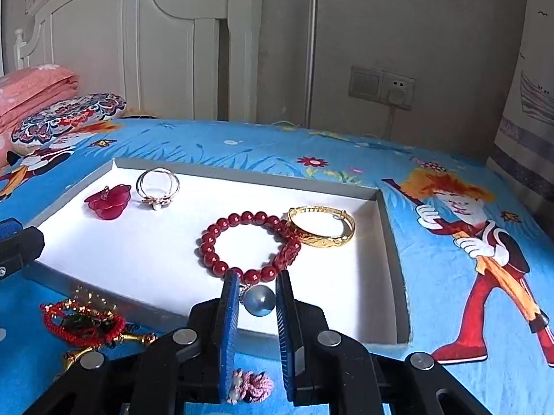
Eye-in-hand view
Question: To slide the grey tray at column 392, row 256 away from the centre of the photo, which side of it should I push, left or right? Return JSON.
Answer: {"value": "left"}

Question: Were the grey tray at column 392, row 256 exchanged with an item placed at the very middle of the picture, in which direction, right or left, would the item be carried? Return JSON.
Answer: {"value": "right"}

